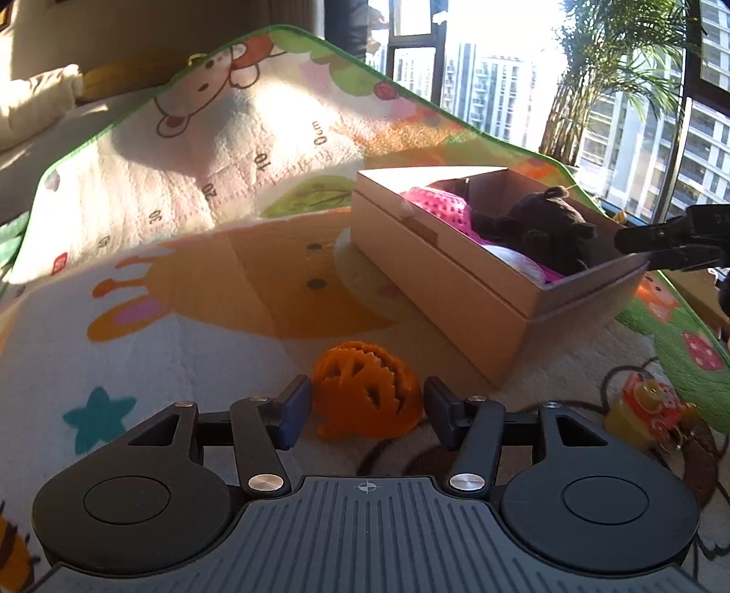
Question: Distance of the spot at [487, 436] from the lens, in mm? Answer in a sentence.
Answer: The spot at [487, 436] sits about 78 millimeters away.

Question: Any idea how far the spot at [571, 156] is from the spot at [482, 117], in mm? Tell me briefly.
Answer: Roughly 1123 millimeters in a straight line.

Question: How much depth separates the spot at [88, 258] from the spot at [572, 63], in mm? Tell me briefly.
Answer: 821 millimeters, approximately.

Question: For the spot at [571, 156] and the spot at [89, 330], whose distance to the camera is larger? Answer in a sentence.
Answer: That's the spot at [571, 156].

Question: From the spot at [572, 63], how far is the spot at [89, 330], in mm? Answer in a sentence.
Answer: It's about 2106 millimeters.

Question: what's the real distance the spot at [88, 258] to the spot at [394, 441]
Use mm. Tell me briefly.
Answer: Just about 536 millimeters.

Question: What's the distance from my viewpoint to the spot at [482, 117], in mm? Tell me briefly.
Answer: 2391 millimeters, roughly.

